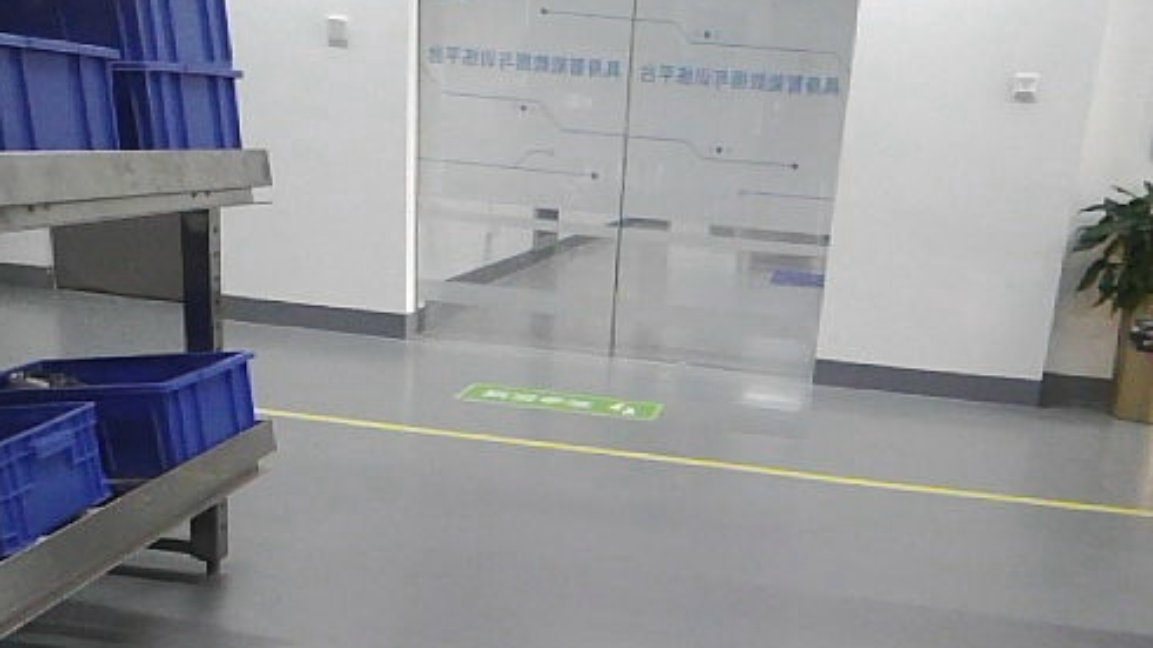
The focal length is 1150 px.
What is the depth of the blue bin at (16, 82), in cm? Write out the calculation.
Physical size: about 14.4 cm
Edges: (16, 36), (16, 149)
Size in pixels = 149 - 36 = 113 px
Depth = focal length * physical size / size in pixels = 1150 * 14.4 / 113 = 146.5 cm
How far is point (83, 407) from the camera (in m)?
1.85
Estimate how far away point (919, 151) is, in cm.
472.9
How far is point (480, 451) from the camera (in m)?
3.60
